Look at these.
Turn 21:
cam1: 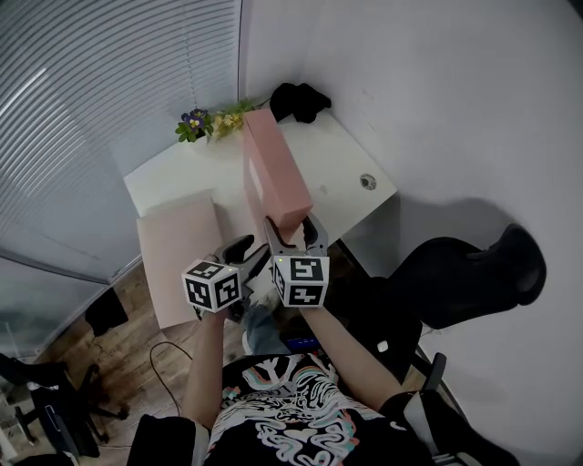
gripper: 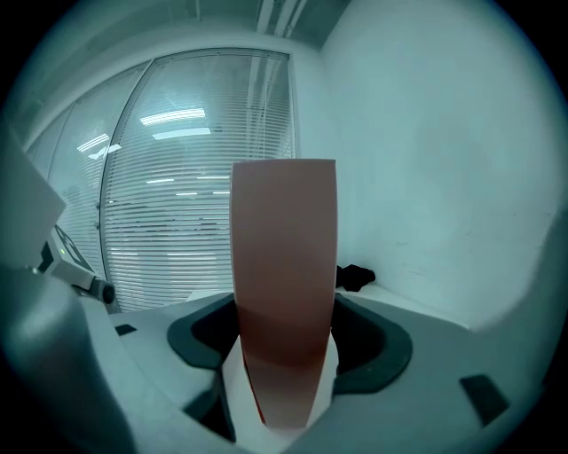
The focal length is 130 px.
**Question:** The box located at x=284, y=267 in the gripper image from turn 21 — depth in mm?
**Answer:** 67 millimeters

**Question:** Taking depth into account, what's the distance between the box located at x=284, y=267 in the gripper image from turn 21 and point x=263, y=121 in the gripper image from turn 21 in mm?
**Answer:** 801 millimeters

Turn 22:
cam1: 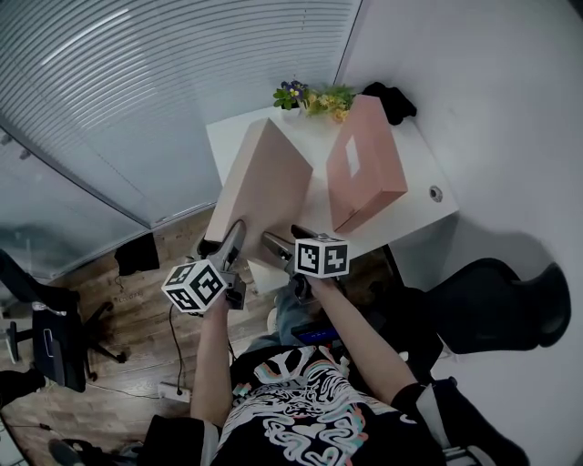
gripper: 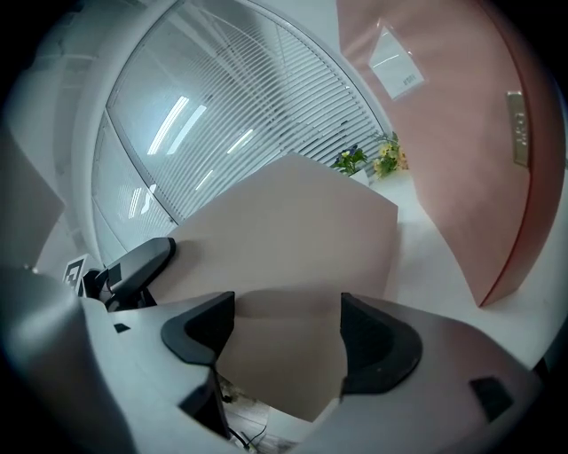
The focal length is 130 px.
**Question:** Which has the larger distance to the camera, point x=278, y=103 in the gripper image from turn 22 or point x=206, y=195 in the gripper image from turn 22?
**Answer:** Point x=206, y=195 in the gripper image from turn 22

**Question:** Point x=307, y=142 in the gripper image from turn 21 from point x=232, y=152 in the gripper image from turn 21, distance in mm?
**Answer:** 378 millimeters

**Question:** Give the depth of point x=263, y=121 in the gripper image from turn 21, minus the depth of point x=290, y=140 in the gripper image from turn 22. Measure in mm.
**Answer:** 136 millimeters

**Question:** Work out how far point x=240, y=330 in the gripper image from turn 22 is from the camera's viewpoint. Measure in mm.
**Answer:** 78 millimeters

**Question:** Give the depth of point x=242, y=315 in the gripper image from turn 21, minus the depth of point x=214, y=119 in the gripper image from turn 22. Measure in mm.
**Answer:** -359 millimeters

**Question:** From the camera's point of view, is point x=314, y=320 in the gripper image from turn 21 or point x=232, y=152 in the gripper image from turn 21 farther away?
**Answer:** Point x=232, y=152 in the gripper image from turn 21

